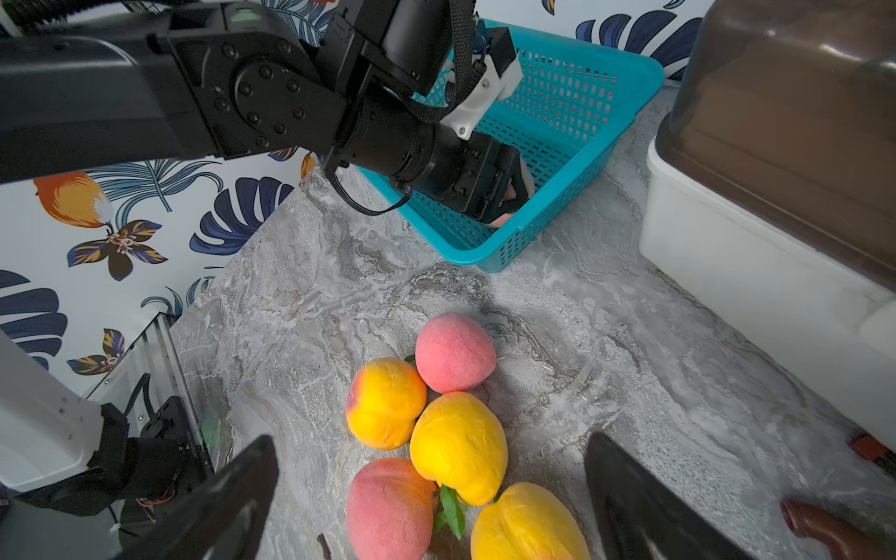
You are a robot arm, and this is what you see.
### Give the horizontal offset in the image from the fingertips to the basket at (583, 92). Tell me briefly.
Something like 6.4 inches to the right.

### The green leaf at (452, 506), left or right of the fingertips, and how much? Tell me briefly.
Estimate: 0.5 inches to the right.

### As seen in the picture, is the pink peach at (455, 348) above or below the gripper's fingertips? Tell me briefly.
The pink peach at (455, 348) appears above the gripper's fingertips in the picture.

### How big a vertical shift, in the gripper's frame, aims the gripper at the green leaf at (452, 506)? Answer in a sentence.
Moving 6.7 inches down aligns it.

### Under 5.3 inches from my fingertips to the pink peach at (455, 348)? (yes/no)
no

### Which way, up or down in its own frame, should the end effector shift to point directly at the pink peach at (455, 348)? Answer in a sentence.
Move down.

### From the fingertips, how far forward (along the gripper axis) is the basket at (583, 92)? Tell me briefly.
13.2 inches forward.

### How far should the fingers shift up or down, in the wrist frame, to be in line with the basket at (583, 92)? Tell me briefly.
4.0 inches up relative to the gripper axis.

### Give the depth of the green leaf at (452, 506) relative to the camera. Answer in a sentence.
It's roughly 9.6 inches from the lens.

